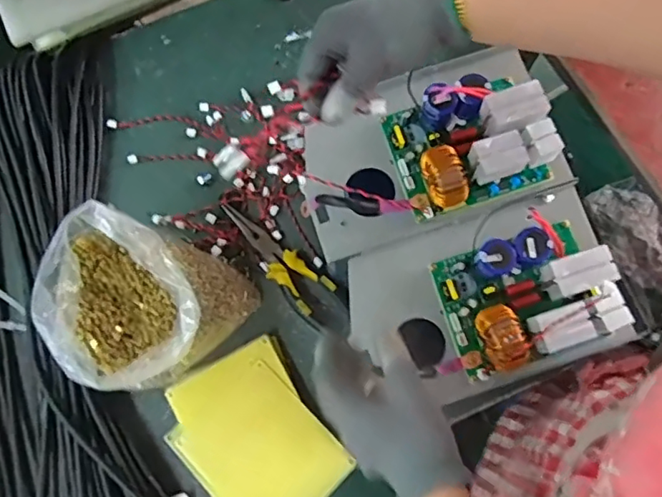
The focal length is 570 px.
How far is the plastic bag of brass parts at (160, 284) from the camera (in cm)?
57.6
